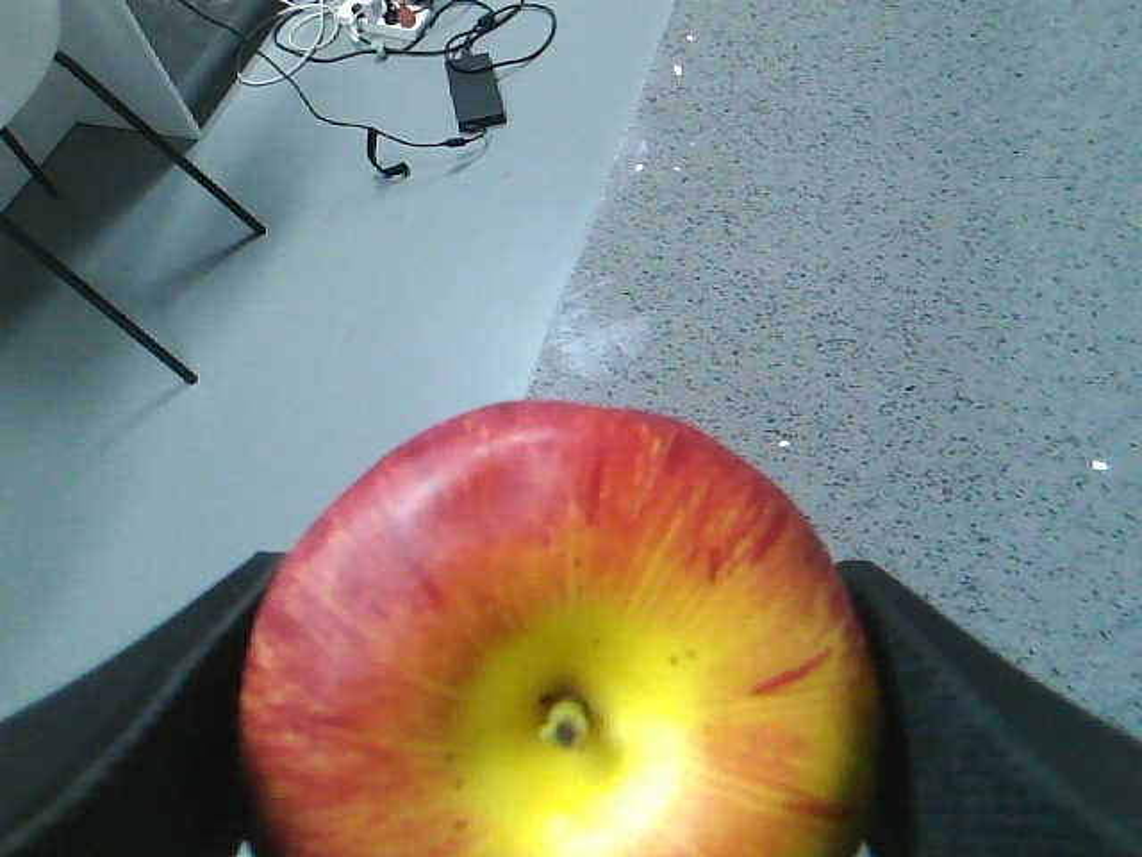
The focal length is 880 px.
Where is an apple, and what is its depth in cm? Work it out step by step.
Pixel: (564, 634)
Endpoints: (254, 629), (860, 629)
Span in pixels = 860 - 254 = 606 px
Physical span ~ 6.5 cm
Distance = focal length * physical span / span in pixels = 880 * 6.5 / 606 = 9.4 cm
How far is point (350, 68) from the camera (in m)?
1.978
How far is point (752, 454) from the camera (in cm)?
41.7
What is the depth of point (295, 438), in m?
1.477
